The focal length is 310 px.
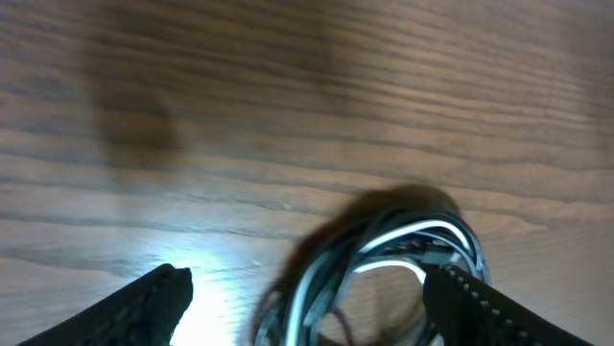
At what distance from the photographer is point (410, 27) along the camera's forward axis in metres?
0.16

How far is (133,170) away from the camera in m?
0.13

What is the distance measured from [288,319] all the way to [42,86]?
0.14 meters

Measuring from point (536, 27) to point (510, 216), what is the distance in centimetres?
12.6

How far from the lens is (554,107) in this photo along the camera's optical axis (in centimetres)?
21.7

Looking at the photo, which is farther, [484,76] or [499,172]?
[499,172]

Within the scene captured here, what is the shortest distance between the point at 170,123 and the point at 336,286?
10.6 centimetres

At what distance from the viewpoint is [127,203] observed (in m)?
0.13

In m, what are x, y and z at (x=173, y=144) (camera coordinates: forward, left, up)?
(0.129, 0.057, 0.012)

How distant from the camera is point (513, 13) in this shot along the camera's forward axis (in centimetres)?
18.6

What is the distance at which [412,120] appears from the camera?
17.3cm

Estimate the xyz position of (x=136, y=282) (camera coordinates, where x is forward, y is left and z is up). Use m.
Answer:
(0.077, 0.043, -0.027)

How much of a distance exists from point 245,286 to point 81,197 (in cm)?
8.1

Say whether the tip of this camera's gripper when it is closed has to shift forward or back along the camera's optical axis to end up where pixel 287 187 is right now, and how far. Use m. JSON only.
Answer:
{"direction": "forward", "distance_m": 0.057}

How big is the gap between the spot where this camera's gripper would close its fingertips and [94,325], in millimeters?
54

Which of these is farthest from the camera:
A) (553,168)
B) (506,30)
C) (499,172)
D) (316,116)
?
(553,168)

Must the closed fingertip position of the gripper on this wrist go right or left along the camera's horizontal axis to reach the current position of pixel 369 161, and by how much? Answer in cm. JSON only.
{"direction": "right", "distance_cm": 3.3}

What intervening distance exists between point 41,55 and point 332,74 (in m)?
0.11

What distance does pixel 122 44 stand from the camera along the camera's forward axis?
4.56 inches

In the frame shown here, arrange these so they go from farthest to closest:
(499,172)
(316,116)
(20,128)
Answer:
1. (499,172)
2. (316,116)
3. (20,128)

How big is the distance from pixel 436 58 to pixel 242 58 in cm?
10.7

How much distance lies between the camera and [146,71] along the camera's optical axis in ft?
0.40

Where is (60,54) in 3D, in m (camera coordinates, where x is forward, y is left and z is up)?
(0.110, 0.088, 0.042)

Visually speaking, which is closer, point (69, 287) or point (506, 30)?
point (69, 287)

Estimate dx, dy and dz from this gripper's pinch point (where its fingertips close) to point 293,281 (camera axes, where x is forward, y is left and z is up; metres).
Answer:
(0.068, 0.008, -0.023)

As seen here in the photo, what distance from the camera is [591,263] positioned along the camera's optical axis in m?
0.28

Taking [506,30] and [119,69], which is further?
[506,30]
